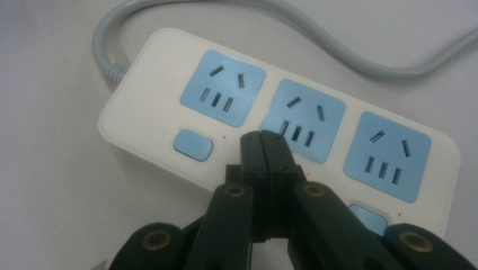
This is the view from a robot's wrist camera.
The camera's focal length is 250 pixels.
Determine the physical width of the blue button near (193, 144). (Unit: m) 0.011m
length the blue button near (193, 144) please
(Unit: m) 0.018m
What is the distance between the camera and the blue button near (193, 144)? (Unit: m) 0.115m
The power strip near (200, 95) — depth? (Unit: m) 0.122m
